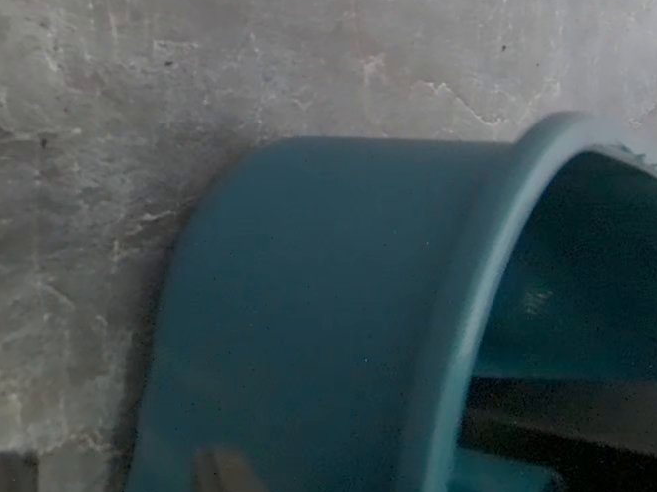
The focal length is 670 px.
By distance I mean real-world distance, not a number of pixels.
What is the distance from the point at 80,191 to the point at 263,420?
0.156 ft

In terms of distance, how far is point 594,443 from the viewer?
0.15 meters

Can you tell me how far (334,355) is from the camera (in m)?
0.11

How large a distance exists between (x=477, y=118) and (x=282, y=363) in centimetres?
16.6

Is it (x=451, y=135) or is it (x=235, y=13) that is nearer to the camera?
(x=235, y=13)

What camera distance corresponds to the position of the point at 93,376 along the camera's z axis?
131 millimetres

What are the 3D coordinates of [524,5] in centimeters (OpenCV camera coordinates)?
(7.0, -8.6, 27.7)

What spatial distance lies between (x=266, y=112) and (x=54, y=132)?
0.06 m

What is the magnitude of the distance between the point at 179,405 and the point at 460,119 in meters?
0.15

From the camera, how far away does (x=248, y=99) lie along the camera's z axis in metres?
0.15

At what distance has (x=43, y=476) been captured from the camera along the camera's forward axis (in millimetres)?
125

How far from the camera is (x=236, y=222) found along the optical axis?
0.13 metres

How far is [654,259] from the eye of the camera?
212 mm

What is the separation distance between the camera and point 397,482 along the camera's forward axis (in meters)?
0.10

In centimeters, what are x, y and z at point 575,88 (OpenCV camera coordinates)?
(10.2, -6.8, 33.7)

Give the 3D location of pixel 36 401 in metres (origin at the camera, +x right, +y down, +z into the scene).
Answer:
(-0.052, 0.027, 0.120)

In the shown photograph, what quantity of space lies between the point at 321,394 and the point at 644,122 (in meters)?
0.38

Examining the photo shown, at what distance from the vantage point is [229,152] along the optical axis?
15.2 centimetres
